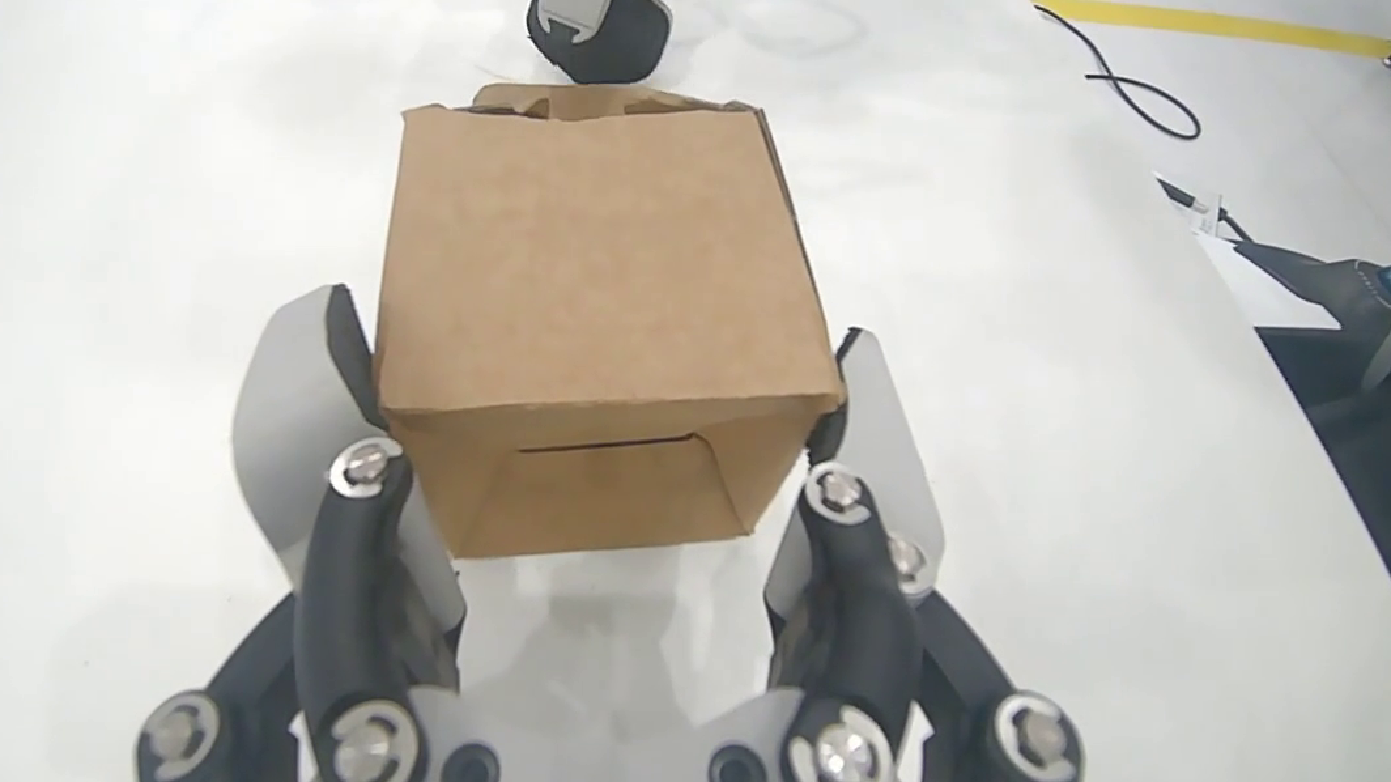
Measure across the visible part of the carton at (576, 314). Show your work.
Actual size ≈ 7.9 cm
Opposite edges: (376, 330), (818, 297)
Size in the image = √((818 - 376)² + (330 - 297)²) = 443 px
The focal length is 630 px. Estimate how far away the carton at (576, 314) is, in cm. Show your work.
Distance from the camera = focal length · actual size / size in the image = 630 · 7.9 / 443 = 11.2 cm
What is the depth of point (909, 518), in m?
0.090
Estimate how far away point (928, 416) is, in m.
0.198
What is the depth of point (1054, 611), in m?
0.167
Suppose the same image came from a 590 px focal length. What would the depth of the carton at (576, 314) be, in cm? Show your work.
Distance from the camera = focal length · actual size / size in the image = 590 · 7.9 / 443 = 10.5 cm
